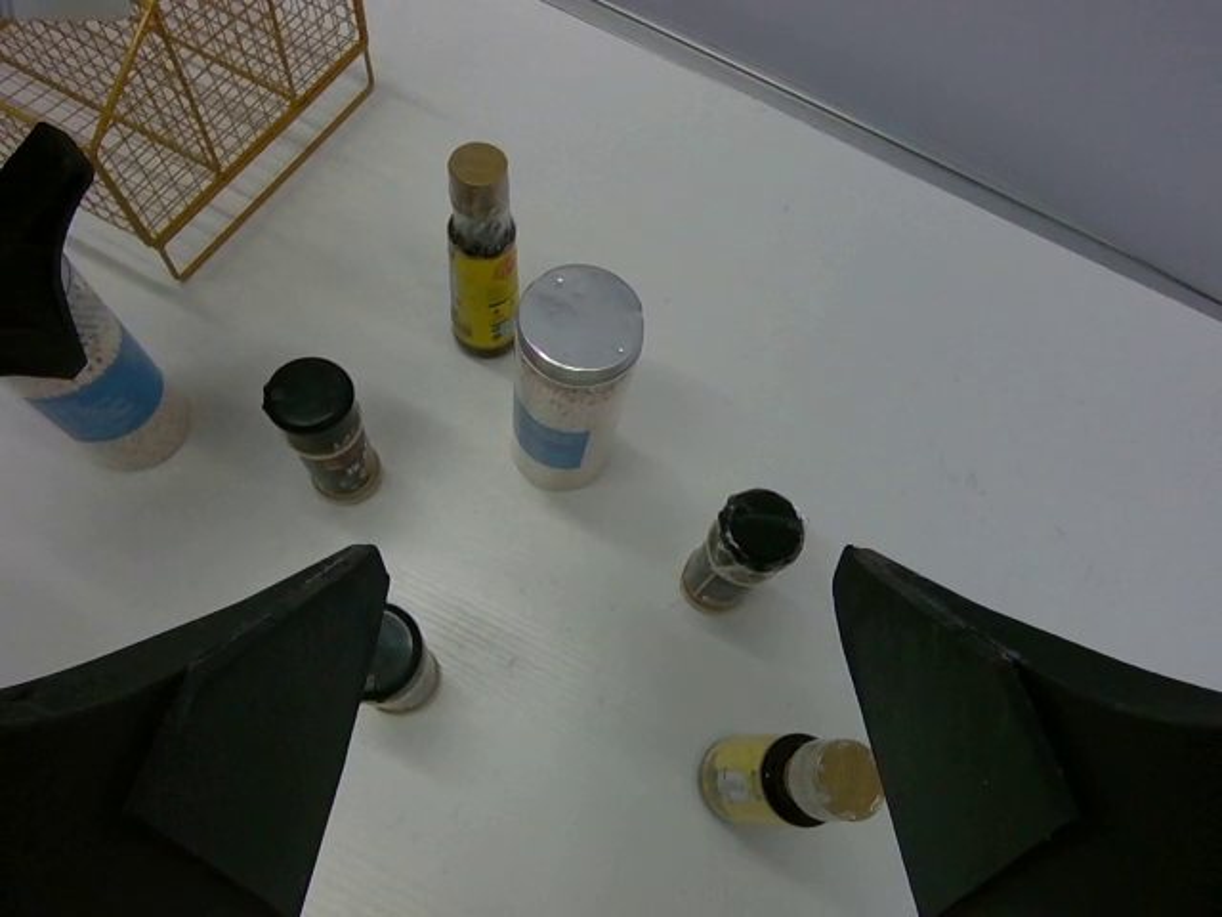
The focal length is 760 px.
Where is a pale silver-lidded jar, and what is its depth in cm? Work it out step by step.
Location: (579, 314)
Opposite edges: (517, 375), (629, 379)
Span in the image = sqrt((629 - 517)^2 + (379 - 375)^2) = 112 px
True span ≈ 5.2 cm
Distance from the camera = focal length * true span / span in the image = 760 * 5.2 / 112 = 35.3 cm
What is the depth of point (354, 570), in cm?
13.3
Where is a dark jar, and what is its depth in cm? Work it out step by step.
Location: (312, 405)
Opposite edges: (297, 449), (357, 409)
Span in the image = sqrt((357 - 297)^2 + (449 - 409)^2) = 72 px
True span ≈ 3.6 cm
Distance from the camera = focal length * true span / span in the image = 760 * 3.6 / 72 = 38.0 cm
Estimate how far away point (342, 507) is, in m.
0.436
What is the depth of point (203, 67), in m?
0.541
